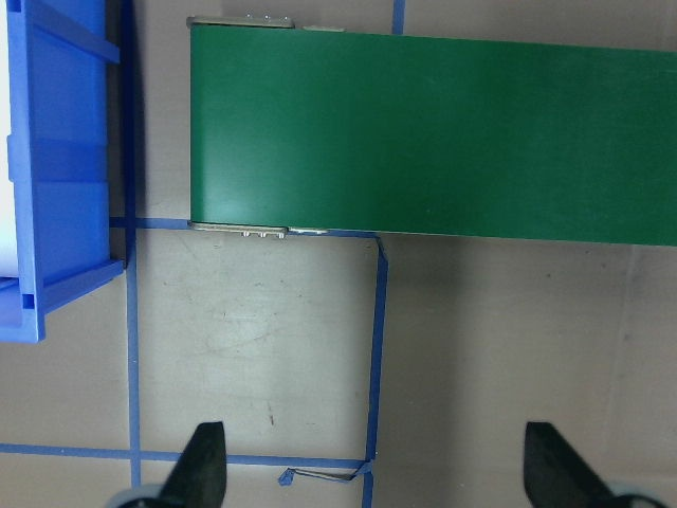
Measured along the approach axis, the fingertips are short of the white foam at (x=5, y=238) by 0.279 metres.
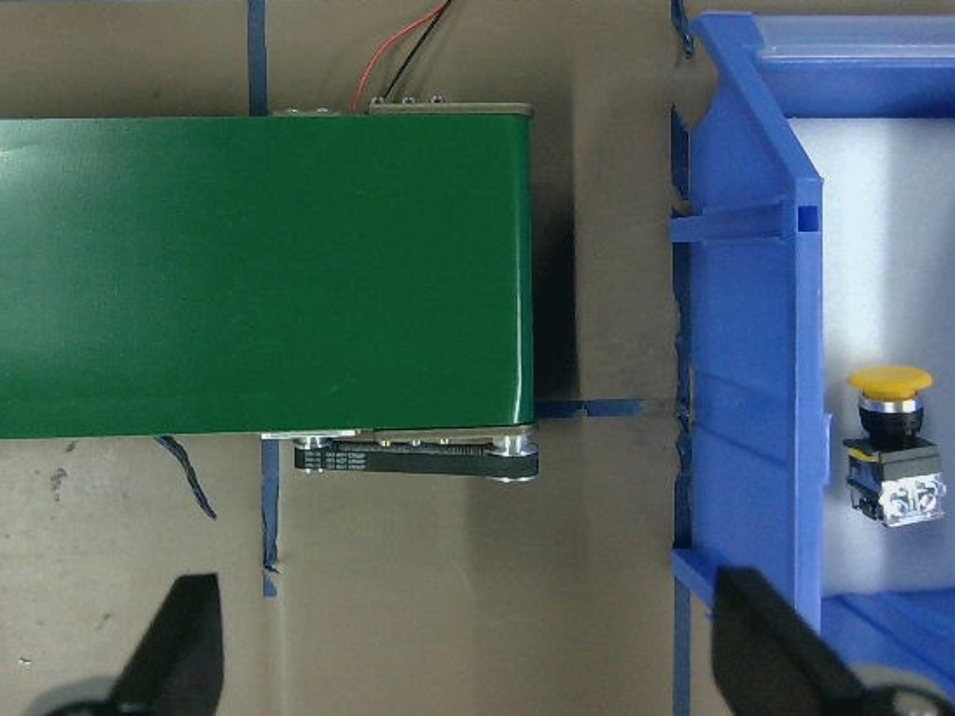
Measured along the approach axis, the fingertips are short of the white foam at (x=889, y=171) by 0.292 metres.
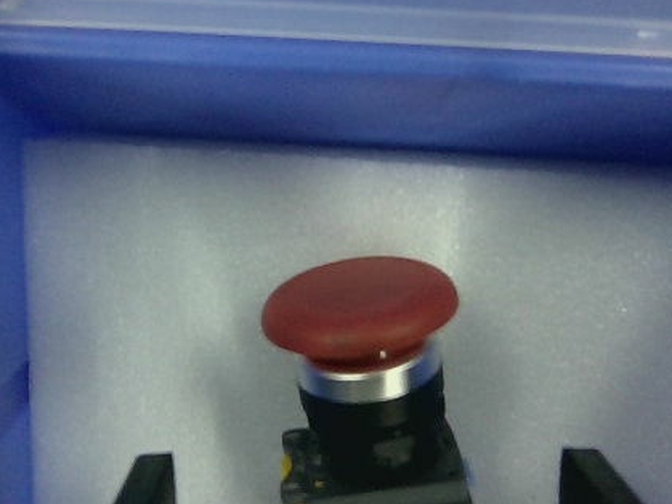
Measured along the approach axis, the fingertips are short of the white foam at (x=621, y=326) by 0.013 metres.
